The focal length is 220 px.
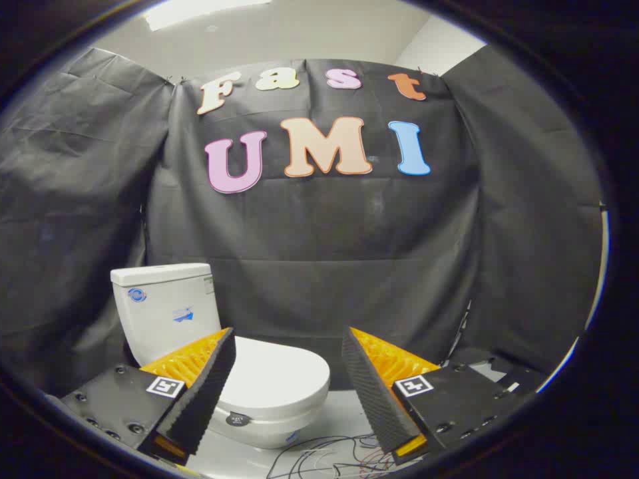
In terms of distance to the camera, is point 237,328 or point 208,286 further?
point 237,328

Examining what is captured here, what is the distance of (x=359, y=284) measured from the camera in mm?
832

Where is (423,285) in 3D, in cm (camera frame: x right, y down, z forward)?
(44.6, 21.6, 83.1)

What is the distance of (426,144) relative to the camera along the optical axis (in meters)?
0.823

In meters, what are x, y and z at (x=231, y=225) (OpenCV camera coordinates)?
(-0.357, -0.067, 0.843)

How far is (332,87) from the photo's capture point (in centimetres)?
82.0

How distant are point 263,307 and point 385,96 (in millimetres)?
1273

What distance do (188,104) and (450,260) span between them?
1.619 m

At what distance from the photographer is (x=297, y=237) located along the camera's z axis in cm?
83.8

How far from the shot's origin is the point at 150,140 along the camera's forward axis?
0.709m

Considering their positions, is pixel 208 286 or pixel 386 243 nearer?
pixel 208 286

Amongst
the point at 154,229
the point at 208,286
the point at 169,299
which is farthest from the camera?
the point at 154,229

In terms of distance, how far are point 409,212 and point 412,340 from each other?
0.625m

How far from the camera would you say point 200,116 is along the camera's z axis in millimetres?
833

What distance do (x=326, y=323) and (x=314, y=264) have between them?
11.08 inches

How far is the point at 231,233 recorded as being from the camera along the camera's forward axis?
33.13 inches

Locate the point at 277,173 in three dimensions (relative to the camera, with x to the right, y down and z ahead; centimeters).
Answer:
(-16.0, -30.2, 82.4)

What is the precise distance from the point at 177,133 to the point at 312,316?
1.215 metres

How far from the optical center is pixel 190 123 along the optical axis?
83.6cm

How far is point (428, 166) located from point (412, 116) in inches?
12.19

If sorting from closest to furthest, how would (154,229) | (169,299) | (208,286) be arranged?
(169,299)
(208,286)
(154,229)

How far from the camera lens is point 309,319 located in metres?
0.817

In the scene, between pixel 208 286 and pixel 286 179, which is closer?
pixel 208 286
